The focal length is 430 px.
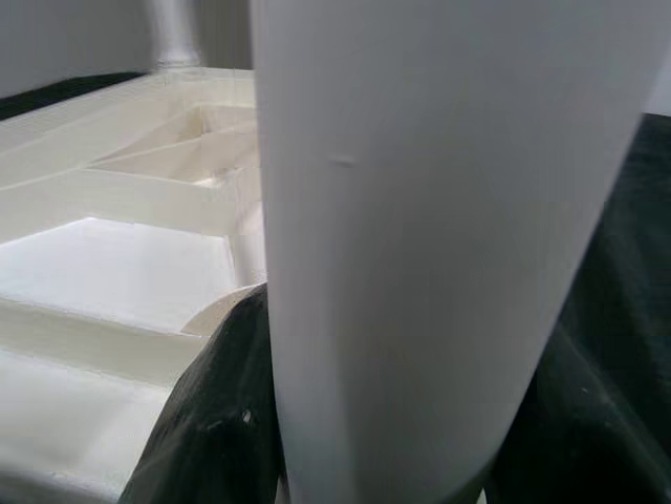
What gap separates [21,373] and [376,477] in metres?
0.167

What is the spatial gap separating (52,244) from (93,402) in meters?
0.137

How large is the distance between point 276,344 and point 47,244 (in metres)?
0.249

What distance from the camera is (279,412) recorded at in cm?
6.2

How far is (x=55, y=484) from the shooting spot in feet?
0.423

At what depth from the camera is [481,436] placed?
0.057 metres

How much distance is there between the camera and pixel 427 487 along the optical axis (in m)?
0.058

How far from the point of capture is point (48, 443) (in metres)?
0.139

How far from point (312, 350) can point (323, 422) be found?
0.011 metres

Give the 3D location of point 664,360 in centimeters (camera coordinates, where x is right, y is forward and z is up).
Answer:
(12.8, 16.4, -4.5)

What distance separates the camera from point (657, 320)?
7.23 inches

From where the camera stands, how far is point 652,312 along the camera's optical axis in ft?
0.619

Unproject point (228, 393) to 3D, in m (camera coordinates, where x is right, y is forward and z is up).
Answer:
(-0.014, 0.056, -0.020)

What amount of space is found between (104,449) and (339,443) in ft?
0.383

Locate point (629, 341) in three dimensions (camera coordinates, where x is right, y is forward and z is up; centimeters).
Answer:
(12.2, 17.5, -4.0)

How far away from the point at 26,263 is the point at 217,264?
10.5 centimetres

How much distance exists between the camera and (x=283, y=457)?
0.063m

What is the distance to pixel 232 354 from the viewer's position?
61 millimetres
